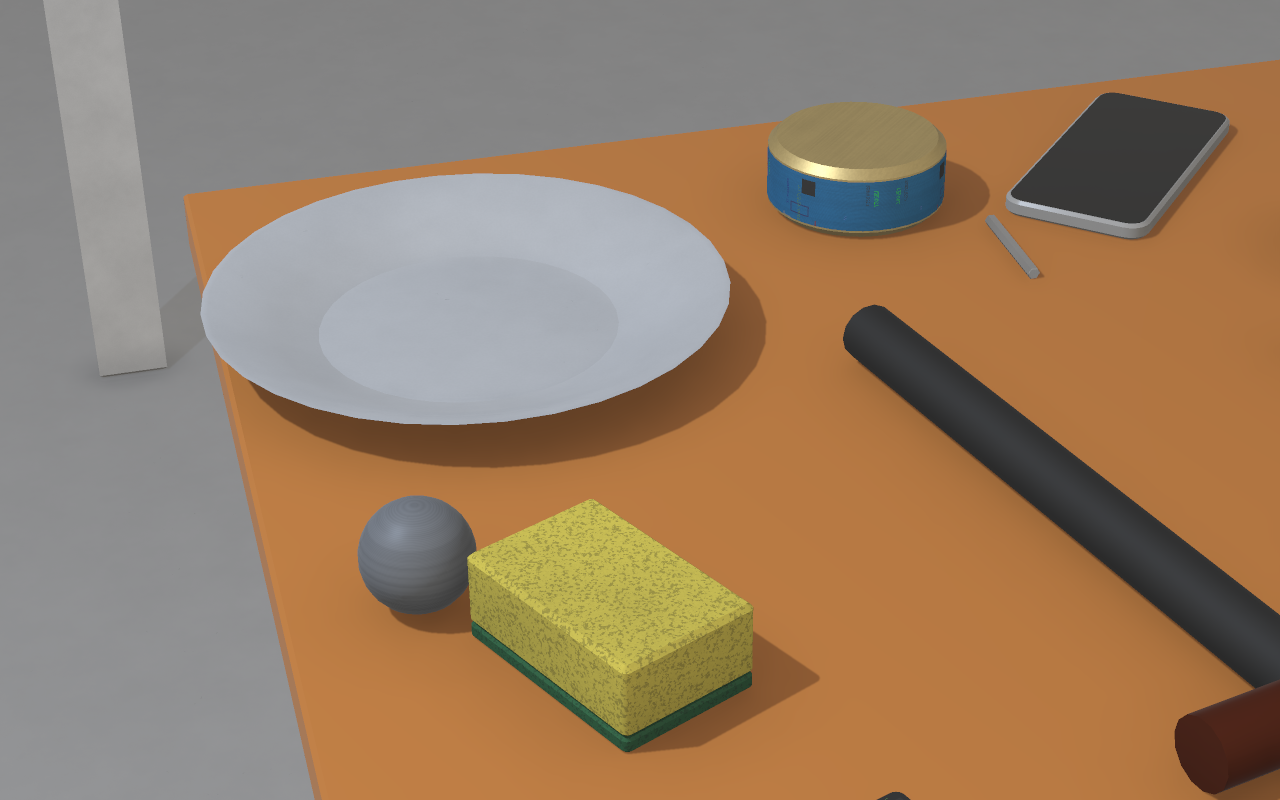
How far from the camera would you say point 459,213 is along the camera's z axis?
109.7 centimetres

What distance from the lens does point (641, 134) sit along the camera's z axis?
9.653 ft

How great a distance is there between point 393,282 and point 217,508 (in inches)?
47.65

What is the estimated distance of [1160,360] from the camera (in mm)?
1000

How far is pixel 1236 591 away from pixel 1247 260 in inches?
11.98

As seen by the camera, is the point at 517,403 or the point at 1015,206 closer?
the point at 517,403

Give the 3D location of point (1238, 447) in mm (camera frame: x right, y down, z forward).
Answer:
(240, 19, 939)

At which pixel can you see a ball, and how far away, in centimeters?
(416,554), 82.3 centimeters

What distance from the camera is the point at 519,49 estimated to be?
318.4cm

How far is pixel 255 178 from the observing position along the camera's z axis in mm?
2846

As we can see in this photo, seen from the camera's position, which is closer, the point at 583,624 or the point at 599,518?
the point at 583,624

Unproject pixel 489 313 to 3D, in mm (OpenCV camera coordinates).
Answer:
(-66, -38, 1034)

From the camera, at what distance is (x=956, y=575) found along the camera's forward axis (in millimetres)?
866

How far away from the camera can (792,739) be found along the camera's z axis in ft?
2.58

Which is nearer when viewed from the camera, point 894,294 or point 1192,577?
point 1192,577

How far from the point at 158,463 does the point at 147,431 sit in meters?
0.06

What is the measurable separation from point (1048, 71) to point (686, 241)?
213.9 centimetres

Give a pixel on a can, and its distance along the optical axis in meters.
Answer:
(856, 168), 1.085 meters

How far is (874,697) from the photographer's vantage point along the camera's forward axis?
0.81 metres
